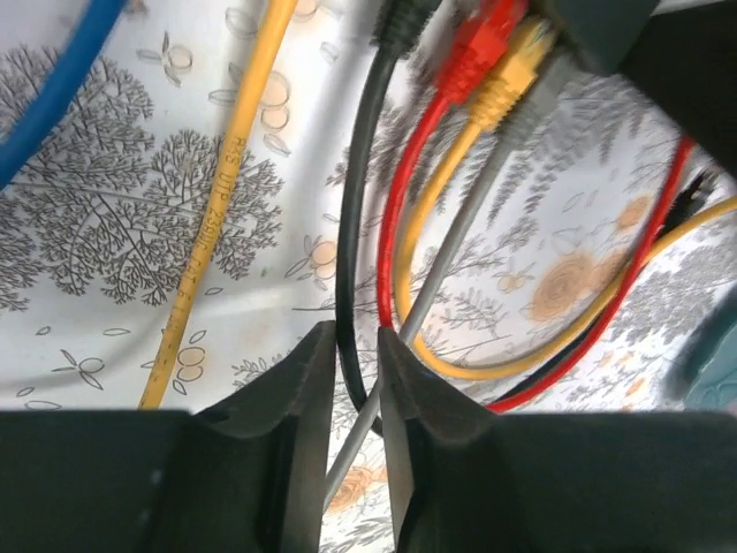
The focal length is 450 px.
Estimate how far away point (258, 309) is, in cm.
16.6
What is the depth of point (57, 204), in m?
0.118
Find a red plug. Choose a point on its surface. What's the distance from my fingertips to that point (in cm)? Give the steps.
Where the fingertips would meet: at (355, 335), depth ≈ 14.9 cm
Red plug: at (479, 45), depth ≈ 13.1 cm
Forward = object depth - fingertip depth = 13.1 - 14.9 = -1.8 cm
Right of the fingertips ≈ 3.7 cm
Down from the fingertips ≈ -8.7 cm
Total distance = √(forward² + right² + down²) = √((-1.8)² + 3.7² + (-8.7)²) = 9.6 cm
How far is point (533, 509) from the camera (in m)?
0.030
